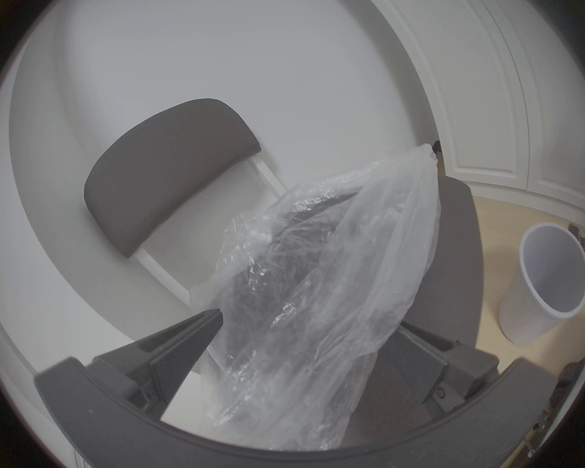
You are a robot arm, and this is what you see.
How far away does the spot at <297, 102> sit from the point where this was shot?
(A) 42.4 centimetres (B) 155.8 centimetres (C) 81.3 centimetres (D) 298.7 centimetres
A

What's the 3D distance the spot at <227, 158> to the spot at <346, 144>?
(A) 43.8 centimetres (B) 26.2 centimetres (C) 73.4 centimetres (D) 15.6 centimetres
A

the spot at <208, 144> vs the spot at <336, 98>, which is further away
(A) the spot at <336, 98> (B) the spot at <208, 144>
A

